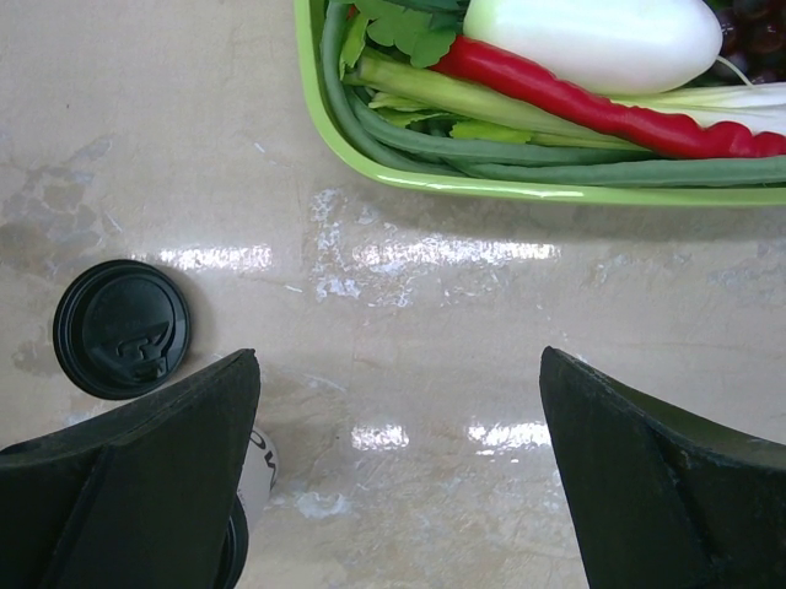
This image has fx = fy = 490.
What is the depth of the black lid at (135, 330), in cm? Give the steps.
Actual span: about 8.8 cm
Opposite edges: (54, 330), (189, 330)
Span in pixels = 189 - 54 = 135 px
Distance from the camera = focal length * actual span / span in pixels = 490 * 8.8 / 135 = 31.9 cm
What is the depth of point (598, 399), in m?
0.103
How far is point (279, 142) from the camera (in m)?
0.330
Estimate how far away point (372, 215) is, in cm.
32.7
